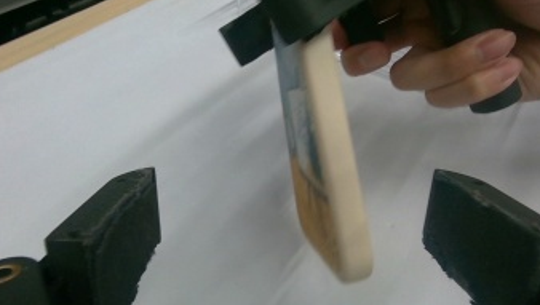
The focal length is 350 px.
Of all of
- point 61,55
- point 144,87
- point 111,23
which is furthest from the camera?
point 111,23

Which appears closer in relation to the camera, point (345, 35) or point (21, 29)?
point (345, 35)

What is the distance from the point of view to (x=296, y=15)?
0.343ft

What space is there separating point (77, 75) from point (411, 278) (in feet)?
1.083

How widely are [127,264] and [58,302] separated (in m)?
0.017

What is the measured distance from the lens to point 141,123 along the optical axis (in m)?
0.283

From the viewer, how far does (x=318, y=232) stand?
14.2 cm

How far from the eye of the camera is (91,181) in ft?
0.794

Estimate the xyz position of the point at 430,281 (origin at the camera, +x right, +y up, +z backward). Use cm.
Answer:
(9.1, -7.4, -19.5)

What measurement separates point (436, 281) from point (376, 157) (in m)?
0.096

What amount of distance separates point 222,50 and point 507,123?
10.43 inches

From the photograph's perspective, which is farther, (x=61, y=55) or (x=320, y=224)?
(x=61, y=55)

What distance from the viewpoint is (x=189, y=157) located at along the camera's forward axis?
0.258 m

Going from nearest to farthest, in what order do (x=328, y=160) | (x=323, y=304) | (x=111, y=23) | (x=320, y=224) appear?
(x=328, y=160) < (x=320, y=224) < (x=323, y=304) < (x=111, y=23)

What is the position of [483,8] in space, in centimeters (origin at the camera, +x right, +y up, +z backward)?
(9.9, 6.6, -16.4)

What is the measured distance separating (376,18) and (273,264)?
0.149 metres

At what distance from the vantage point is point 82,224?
6.8cm

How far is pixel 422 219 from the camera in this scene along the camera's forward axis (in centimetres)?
22.4

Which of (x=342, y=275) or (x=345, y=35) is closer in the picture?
(x=342, y=275)

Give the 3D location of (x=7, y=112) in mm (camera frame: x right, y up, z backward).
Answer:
(-226, 34, -292)

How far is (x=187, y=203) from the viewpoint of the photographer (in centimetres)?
23.0

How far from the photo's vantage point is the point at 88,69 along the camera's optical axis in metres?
0.336
